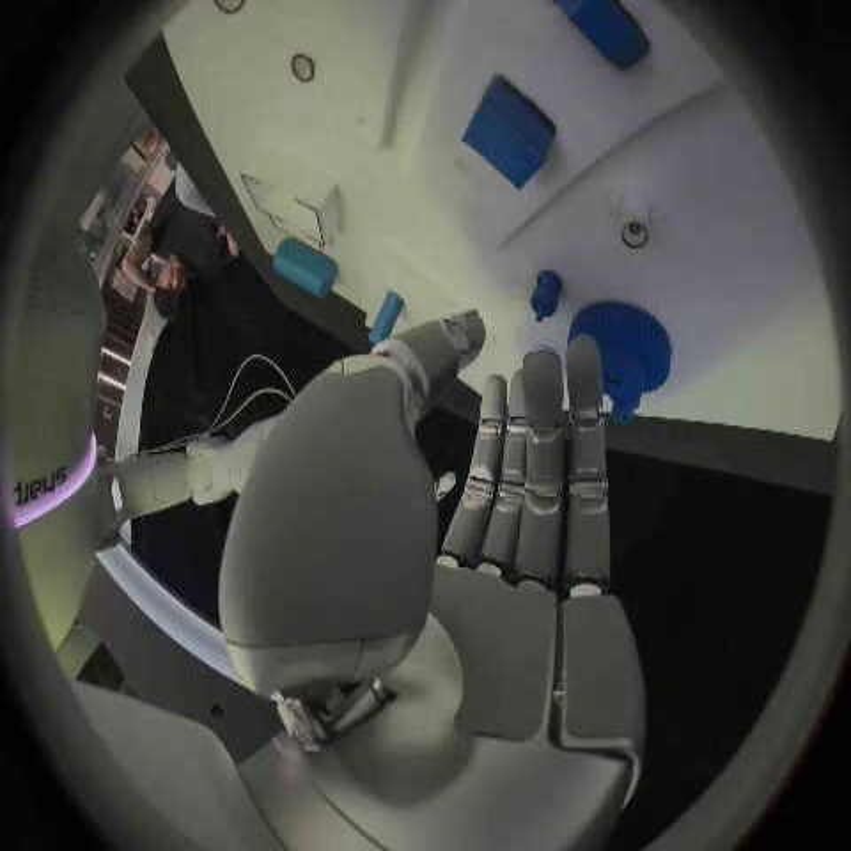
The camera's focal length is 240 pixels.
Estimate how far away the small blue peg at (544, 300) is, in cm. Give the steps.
Real size ~ 2.0 cm
Edge pixels: (540, 319), (551, 272)
Size in the image = sqrt((551 - 540)**2 + (319 - 272)**2) = 48 px
Distance from the camera = focal length * real size / size in the image = 240 * 2.0 / 48 = 10.0 cm
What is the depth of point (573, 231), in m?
0.074
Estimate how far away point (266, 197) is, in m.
0.114
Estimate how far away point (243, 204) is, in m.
0.154
